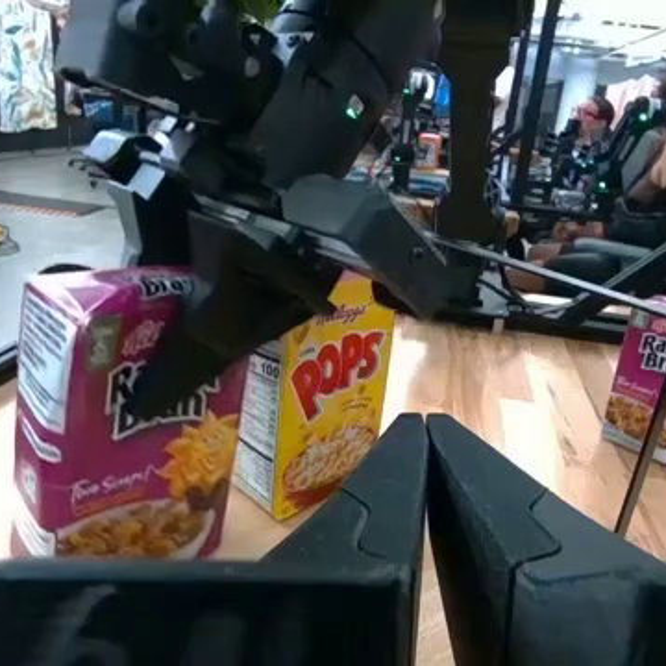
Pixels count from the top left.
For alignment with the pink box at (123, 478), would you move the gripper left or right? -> left
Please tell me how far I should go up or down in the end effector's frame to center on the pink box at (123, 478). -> down by 70 mm
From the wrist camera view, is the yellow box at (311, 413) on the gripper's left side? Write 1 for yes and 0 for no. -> 1
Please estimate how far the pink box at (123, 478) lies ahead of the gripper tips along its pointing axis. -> roughly 95 mm
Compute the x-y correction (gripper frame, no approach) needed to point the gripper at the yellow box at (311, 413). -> left by 43 mm / down by 83 mm
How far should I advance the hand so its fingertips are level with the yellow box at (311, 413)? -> roughly 175 mm
